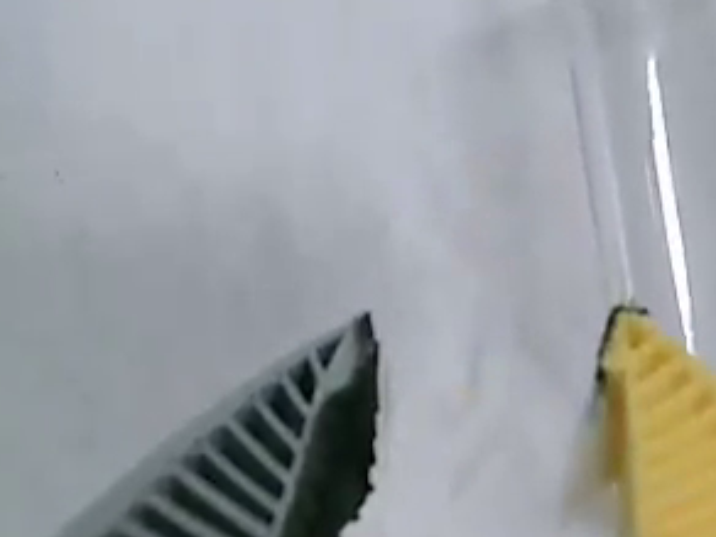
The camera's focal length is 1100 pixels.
**Guess how far pixel (290, 327) is from the lens.**
20.1 centimeters

**What's the camera's distance to pixel (577, 236)?**
19.7 centimeters

**Verify: pixel (167, 472) has smaller depth from the camera than pixel (383, 13). Answer yes or no.**
Yes

**Between pixel (530, 447) and pixel (383, 13), how far is it?**
8.8 centimeters

**Quick one: depth of pixel (121, 462)?**
19.9 centimeters

**Report the depth value at pixel (530, 447).**
18.8 centimeters

**Report the depth value at pixel (131, 187).**
21.3 centimeters

